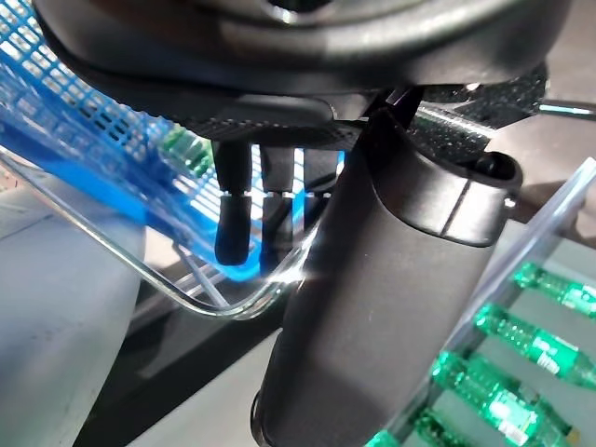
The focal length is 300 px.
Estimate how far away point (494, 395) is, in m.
0.460
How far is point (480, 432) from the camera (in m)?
0.625
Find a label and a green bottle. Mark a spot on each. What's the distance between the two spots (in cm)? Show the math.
Label: pixel (551, 353), depth ~ 49.7 cm
Green bottle: pixel (575, 295), depth ~ 59.8 cm
Offset in the image plane ~ 14.8 cm
Depth offset = 59.8 - 49.7 = 10.1 cm
Straight-line distance = sqrt(offset in the image plane**2 + depth offset**2) = sqrt(14.8**2 + 10.1**2) = 17.9 cm
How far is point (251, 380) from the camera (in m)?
0.805
